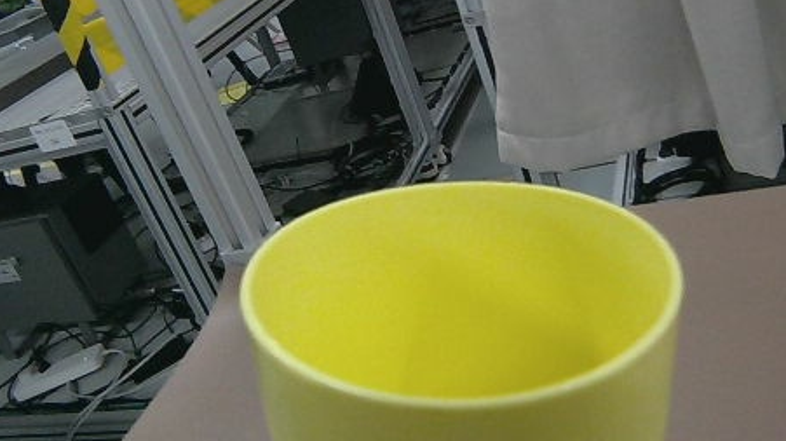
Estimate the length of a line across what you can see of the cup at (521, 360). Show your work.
True span ≈ 5.9 cm
Endpoints: (257, 360), (671, 360)
Apparent span = 671 - 257 = 414 px
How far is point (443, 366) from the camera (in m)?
0.164
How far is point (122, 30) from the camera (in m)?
0.479
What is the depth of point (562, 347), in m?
0.154
